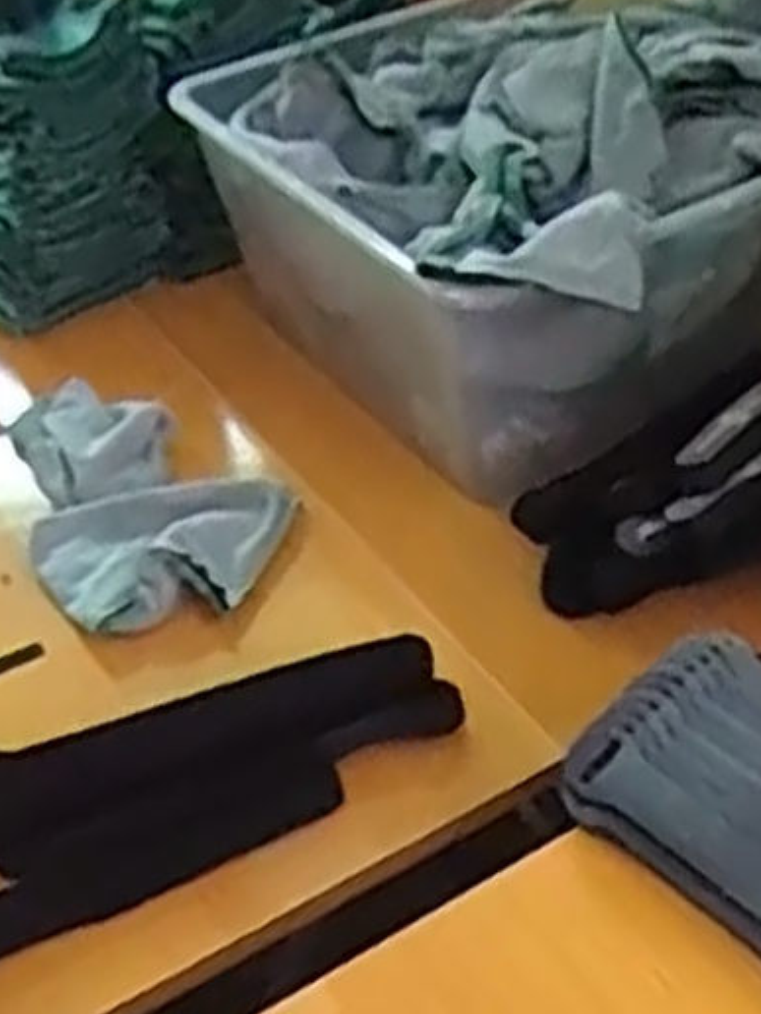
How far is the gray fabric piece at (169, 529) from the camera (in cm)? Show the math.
Edge pixels: (33, 524), (292, 522)
Actual size: about 13.2 cm
Size in pixels = sqrt((292 - 33)^2 + (524 - 522)^2) = 259 px
Focal length: about 1510 px
Depth = focal length * actual size / size in pixels = 1510 * 13.2 / 259 = 77.0 cm
